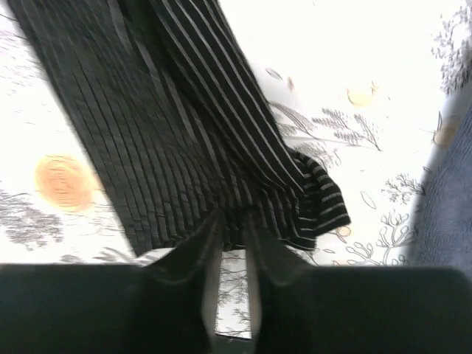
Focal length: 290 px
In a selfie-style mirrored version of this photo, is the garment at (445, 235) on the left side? yes
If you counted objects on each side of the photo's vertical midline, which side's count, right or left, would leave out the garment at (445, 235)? left
